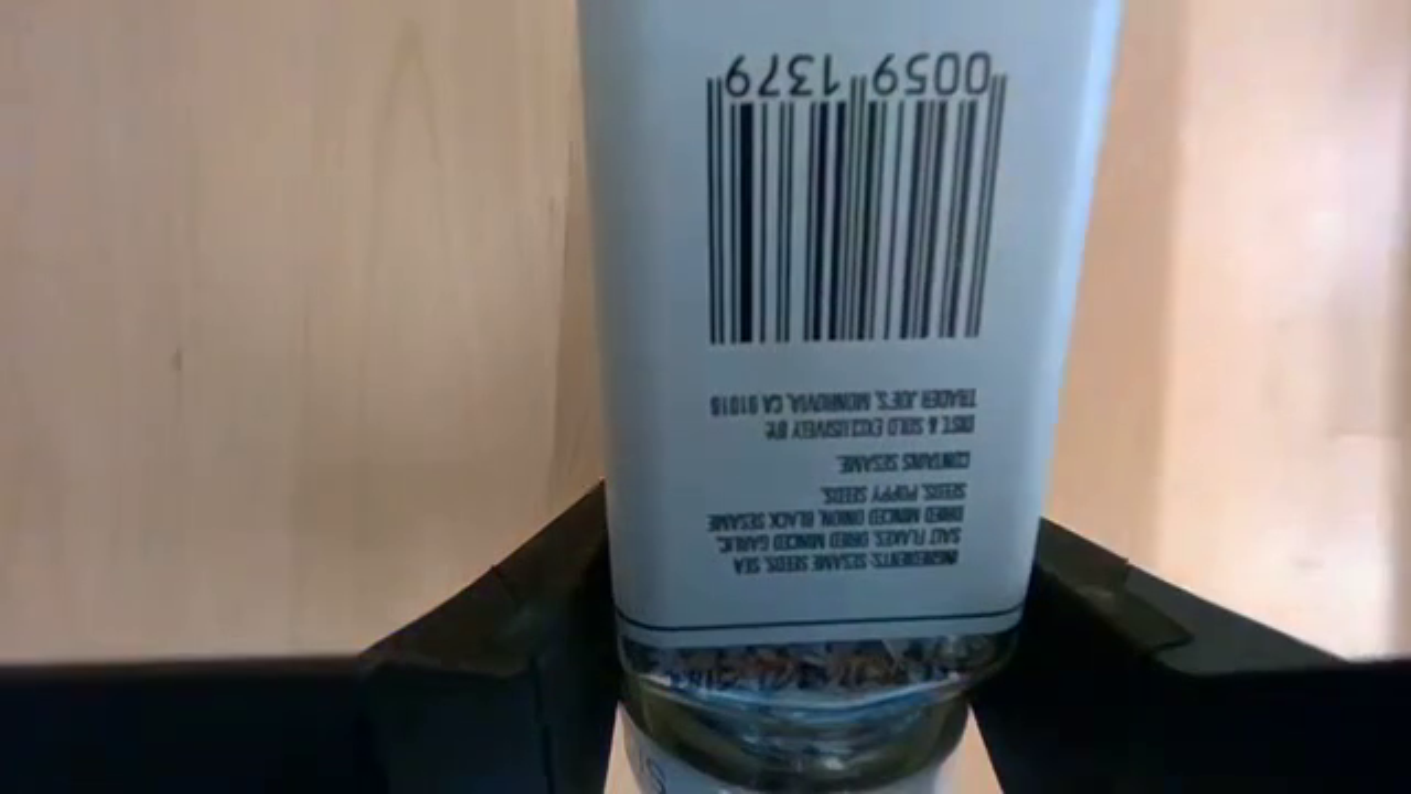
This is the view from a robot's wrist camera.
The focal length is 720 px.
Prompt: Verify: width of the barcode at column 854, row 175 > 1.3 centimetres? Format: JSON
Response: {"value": true}

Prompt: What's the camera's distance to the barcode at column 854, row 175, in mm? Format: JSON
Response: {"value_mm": 58}

